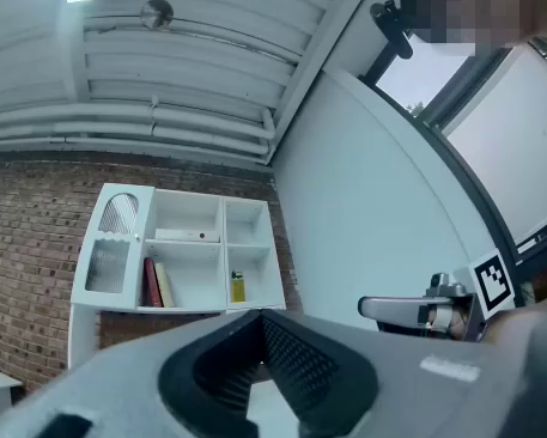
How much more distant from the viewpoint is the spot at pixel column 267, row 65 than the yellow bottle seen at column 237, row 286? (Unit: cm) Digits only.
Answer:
38
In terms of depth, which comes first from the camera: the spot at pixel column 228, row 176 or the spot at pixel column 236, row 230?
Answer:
spot at pixel column 236, row 230
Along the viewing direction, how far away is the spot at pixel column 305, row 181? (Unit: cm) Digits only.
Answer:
140
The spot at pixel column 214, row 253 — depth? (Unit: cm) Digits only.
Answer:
97
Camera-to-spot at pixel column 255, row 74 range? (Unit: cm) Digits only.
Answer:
131
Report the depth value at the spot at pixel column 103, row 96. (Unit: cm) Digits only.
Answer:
102
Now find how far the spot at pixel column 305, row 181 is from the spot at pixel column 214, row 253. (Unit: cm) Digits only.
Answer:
87
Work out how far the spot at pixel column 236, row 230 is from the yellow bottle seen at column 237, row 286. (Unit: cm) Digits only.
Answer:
46
